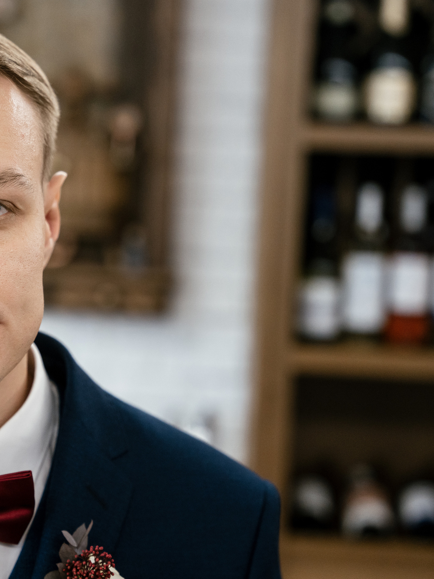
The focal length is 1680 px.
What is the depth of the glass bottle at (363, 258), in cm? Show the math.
Edges: (364, 182), (363, 334)
Actual size ≈ 28.2 cm
Size in pixels = √((364 - 363)² + (334 - 182)²) = 152 px
Depth = focal length × actual size / size in pixels = 1680 × 28.2 / 152 = 311.7 cm
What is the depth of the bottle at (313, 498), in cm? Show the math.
Edges: (313, 474), (313, 528)
Actual size ≈ 10.6 cm
Size in pixels = 528 - 474 = 54 px
Depth = focal length × actual size / size in pixels = 1680 × 10.6 / 54 = 329.8 cm
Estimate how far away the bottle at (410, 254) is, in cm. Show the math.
Edges: (415, 183), (405, 344)
Actual size ≈ 29.9 cm
Size in pixels = √((415 - 405)² + (344 - 183)²) = 161 px
Depth = focal length × actual size / size in pixels = 1680 × 29.9 / 161 = 312.0 cm
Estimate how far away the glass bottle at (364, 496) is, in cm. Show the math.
Edges: (361, 464), (361, 535)
Actual size ≈ 13.8 cm
Size in pixels = 535 - 464 = 71 px
Depth = focal length × actual size / size in pixels = 1680 × 13.8 / 71 = 326.5 cm
